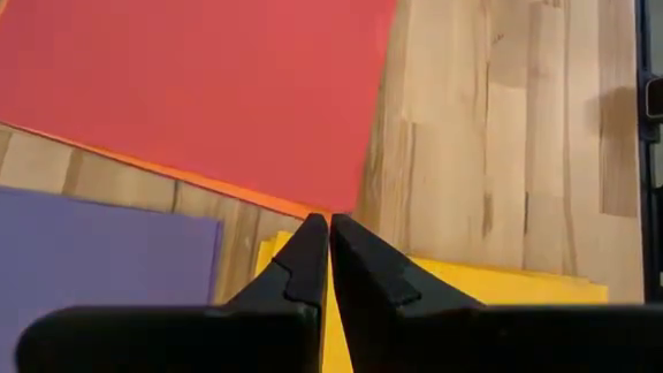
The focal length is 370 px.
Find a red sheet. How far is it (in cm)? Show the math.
Position in the image: (191, 63)
Edge pixels: (3, 15), (375, 94)
Span in the image = sqrt((375 - 3)^2 + (94 - 15)^2) = 380 px
Real span ≈ 31.2 cm
Distance = focal length * real span / span in the image = 370 * 31.2 / 380 = 30.4 cm
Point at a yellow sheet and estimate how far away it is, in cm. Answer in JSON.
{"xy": [497, 287], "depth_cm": 32.8}
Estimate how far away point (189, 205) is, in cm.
29.5
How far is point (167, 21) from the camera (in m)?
0.32
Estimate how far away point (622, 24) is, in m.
0.42
